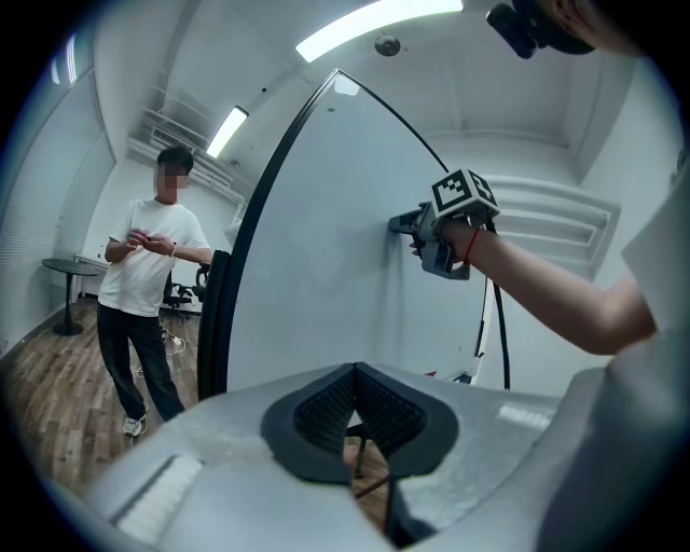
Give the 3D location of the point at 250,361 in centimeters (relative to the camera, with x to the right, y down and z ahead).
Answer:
(-13.9, 11.8, 19.6)

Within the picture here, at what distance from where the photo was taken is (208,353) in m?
0.155

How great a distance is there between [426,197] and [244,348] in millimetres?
583

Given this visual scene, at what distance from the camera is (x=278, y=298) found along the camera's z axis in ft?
0.727

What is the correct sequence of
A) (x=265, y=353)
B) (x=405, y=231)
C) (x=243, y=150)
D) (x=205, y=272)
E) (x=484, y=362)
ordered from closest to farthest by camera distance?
(x=265, y=353) < (x=405, y=231) < (x=205, y=272) < (x=484, y=362) < (x=243, y=150)

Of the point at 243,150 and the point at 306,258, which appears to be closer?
the point at 306,258

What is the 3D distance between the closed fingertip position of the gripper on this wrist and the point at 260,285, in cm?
16.8

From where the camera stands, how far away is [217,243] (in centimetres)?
291.0

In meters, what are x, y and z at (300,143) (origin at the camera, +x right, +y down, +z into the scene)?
(-0.084, -0.237, 0.231)

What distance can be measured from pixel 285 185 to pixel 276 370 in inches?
11.17

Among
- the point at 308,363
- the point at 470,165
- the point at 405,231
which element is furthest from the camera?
the point at 470,165

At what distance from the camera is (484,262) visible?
0.689ft

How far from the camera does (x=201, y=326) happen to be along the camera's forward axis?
0.154 metres

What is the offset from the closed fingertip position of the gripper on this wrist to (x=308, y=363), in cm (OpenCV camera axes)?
(-7.3, 8.7, 13.7)

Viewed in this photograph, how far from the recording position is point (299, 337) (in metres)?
0.239

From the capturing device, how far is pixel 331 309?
0.889 ft

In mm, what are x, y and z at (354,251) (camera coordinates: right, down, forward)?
(10, -50, 297)

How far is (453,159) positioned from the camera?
132.8cm

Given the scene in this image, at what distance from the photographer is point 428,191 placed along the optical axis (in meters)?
0.460

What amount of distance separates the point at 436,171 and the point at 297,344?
0.702 meters

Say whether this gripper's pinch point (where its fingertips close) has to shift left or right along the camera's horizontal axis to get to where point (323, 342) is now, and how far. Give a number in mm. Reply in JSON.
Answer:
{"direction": "left", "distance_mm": 49}

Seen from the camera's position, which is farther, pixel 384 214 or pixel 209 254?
pixel 209 254

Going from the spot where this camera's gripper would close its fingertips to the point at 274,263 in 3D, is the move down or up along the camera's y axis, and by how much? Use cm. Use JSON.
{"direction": "up", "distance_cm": 7.5}

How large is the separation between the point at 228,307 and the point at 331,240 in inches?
7.26

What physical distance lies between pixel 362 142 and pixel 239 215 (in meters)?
3.932

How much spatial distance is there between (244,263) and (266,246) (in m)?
0.040

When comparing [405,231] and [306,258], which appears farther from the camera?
[405,231]
